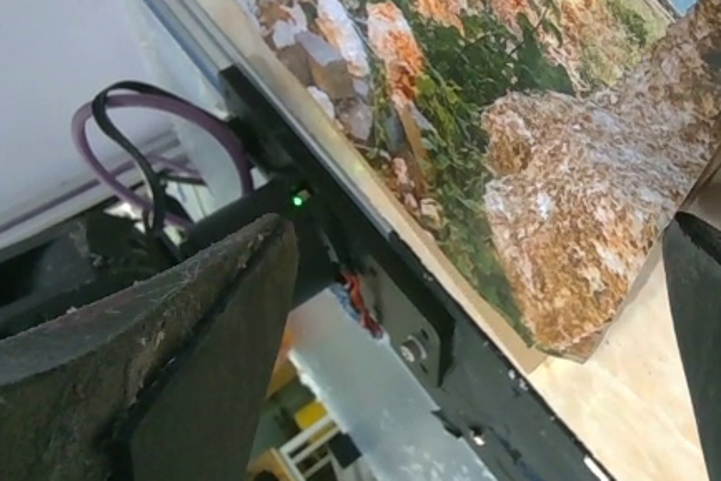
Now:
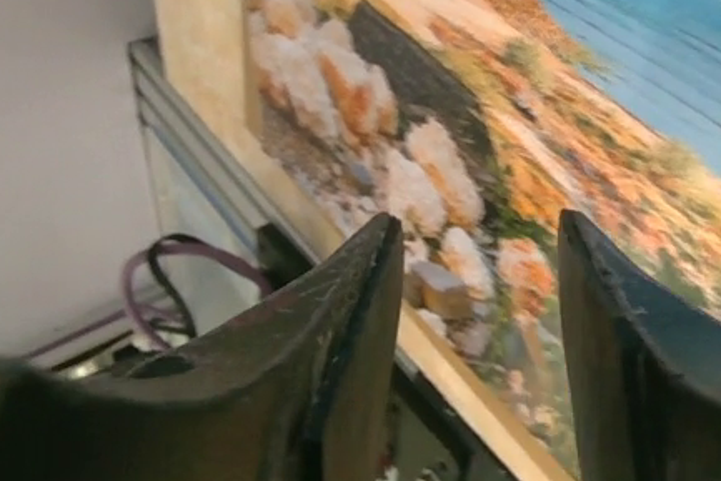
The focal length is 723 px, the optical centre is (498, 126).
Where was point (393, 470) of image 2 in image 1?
[384, 332]
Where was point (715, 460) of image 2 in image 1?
on the gripper
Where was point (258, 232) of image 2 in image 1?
[223, 75]
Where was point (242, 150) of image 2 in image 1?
out of view
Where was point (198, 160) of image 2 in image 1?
[162, 0]
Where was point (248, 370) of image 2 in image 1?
on the gripper
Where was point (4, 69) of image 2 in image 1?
out of view
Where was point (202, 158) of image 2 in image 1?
out of view
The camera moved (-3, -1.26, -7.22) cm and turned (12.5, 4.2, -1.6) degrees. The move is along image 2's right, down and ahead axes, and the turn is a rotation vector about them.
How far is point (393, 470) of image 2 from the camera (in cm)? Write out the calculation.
In image 1: (384, 332)
Lens distortion: small
Corrected for the turn = (384, 332) rotated by (-12.5, -4.2, 1.6) degrees = (307, 517)
Shift in x = 307 - 393 = -86 px
Pixels from centre = 307 - 498 = -191 px
Depth = (focal length × move right - pixels from centre × move ahead) / shift = (723 × (-3) - (-191) × (-7.22)) / (-86) = (-2169 - 1379.02) / (-86) = -3548.02 / (-86) = 41.3 cm
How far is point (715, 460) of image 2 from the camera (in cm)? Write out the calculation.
In image 1: it moves with the camera, so can't triangulate
Estimated depth ≈ 4.8 cm
